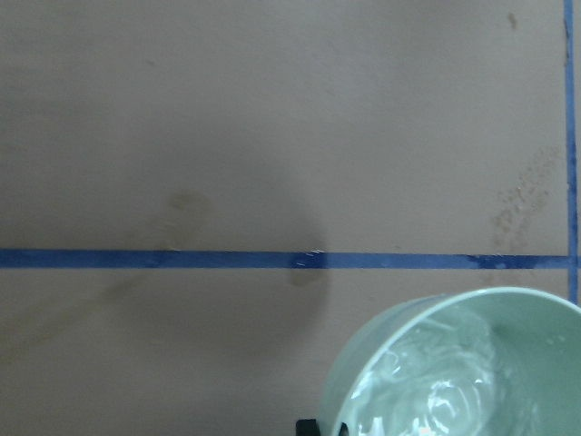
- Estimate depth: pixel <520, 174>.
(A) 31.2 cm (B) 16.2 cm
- (A)
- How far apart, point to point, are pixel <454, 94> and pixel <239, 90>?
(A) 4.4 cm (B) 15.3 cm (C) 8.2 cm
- (B)
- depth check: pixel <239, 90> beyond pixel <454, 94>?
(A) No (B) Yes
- (A)
